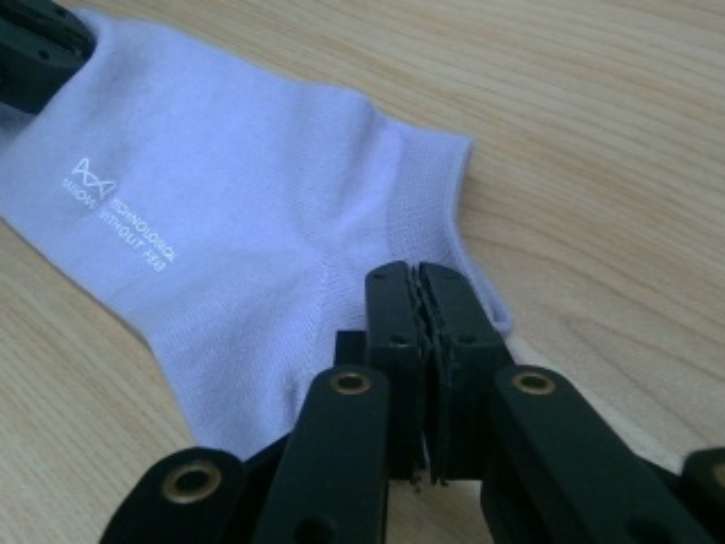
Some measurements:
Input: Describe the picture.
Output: A pale lavender ankle sock with white printed text lies on a light wood-grain surface, with a black gripper at its cuff and another black gripper-like part at the upper left.
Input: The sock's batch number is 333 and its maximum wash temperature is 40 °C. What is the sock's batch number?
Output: Batch number 333
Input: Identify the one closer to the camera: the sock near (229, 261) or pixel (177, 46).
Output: sock near (229, 261)
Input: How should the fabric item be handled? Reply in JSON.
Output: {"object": "sock", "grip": "pinch the cuff gently", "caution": "avoid stretching or snagging the knit"}
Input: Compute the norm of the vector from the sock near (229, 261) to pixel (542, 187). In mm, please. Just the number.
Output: 84
